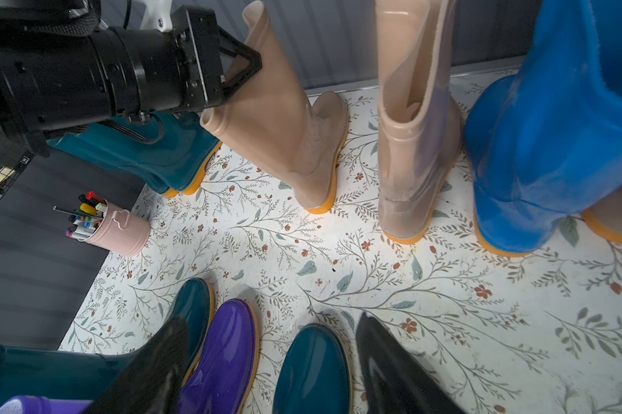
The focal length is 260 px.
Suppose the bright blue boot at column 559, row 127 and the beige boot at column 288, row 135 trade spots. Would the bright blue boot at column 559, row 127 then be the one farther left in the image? yes
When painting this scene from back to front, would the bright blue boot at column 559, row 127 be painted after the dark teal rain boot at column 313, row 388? yes
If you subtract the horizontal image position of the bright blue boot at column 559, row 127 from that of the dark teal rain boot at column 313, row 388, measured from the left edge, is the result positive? no
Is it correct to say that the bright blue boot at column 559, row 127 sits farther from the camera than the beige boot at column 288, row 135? no
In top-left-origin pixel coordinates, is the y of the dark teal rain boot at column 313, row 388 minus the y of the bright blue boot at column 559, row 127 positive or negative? positive
